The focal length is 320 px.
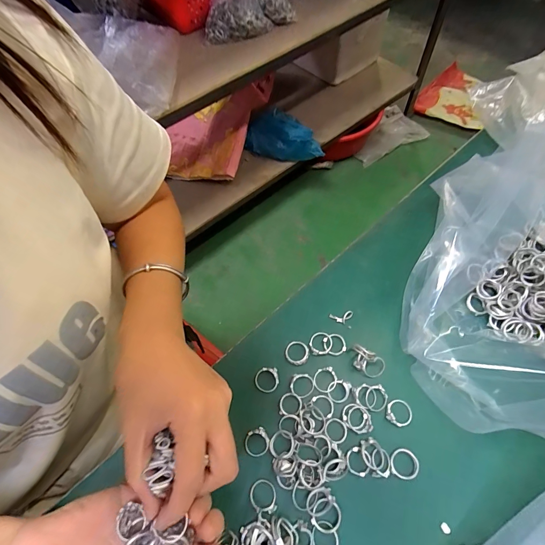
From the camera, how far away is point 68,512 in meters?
0.201

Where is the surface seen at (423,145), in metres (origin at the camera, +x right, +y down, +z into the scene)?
(0.650, -0.548, 1.362)

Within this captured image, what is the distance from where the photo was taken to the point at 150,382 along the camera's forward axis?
0.666 ft

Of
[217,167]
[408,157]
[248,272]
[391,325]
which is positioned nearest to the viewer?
[391,325]

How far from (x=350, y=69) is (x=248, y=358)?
137.9 cm

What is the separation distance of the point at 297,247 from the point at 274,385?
3.140 ft

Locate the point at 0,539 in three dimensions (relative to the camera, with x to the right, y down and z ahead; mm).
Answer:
(-166, 163, 193)

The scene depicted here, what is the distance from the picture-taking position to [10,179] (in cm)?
17.6

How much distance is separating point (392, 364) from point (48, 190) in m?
0.308

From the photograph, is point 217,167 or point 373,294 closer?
point 373,294

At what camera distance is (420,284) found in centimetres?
31.0

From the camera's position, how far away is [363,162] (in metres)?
1.339

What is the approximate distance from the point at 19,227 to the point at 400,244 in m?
0.333

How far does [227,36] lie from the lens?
2.603 feet

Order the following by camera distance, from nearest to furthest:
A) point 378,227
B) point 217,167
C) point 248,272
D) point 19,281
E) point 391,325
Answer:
1. point 19,281
2. point 391,325
3. point 378,227
4. point 217,167
5. point 248,272

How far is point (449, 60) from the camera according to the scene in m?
1.587

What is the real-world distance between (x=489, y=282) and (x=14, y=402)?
410 millimetres

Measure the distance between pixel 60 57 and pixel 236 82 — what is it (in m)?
0.618

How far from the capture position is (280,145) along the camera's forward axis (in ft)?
3.552

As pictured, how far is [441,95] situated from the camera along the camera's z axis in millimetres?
1460

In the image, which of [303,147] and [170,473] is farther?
[303,147]

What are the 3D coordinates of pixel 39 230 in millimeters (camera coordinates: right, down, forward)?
(-140, -25, 190)

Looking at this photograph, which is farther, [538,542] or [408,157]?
[408,157]
